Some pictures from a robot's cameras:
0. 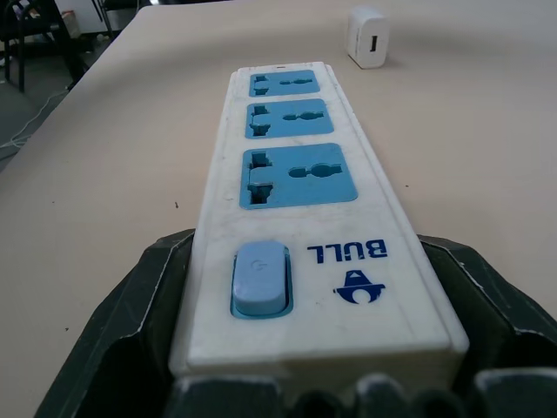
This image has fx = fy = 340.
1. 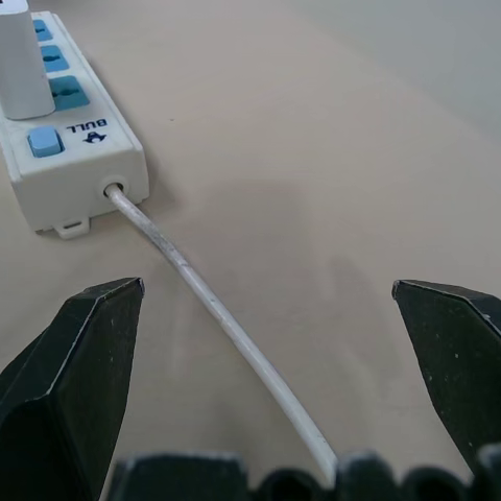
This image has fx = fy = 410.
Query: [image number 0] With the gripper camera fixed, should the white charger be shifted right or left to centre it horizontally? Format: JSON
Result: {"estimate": "left"}
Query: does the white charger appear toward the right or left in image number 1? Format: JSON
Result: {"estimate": "left"}
